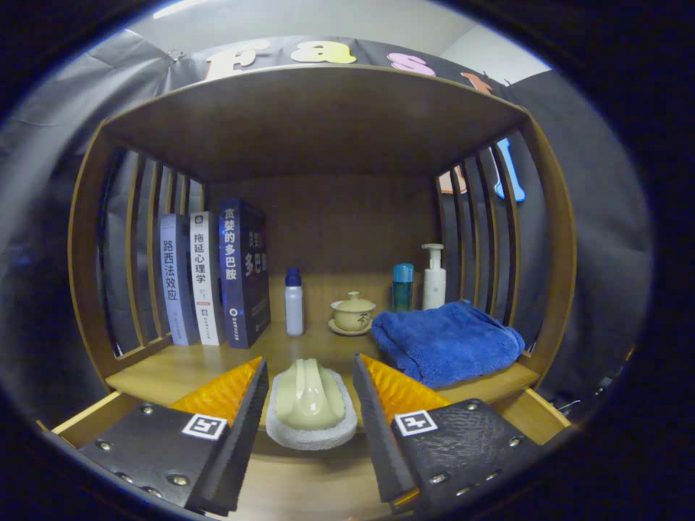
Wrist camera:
Q1. Report the depth value at the wooden countertop seen at (x=169, y=373). Give it in millimetres.
A1. About 206 millimetres.

Q2. Report the depth value at the pump bottle seen at (x=434, y=277). Give it in millimetres.
A2. About 443 millimetres.

Q3. Report the depth value at the lidded tea bowl seen at (x=352, y=313). Give it in millimetres.
A3. About 396 millimetres.

Q4. Report the depth value at point (x=294, y=336). Give it in millimetres.
A4. About 399 millimetres.

Q5. Report the depth value at the teal bottle seen at (x=402, y=286). Give it in millimetres.
A5. About 434 millimetres.

Q6. Report the depth value at point (x=166, y=325). Give it in millimetres.
A6. About 297 millimetres.

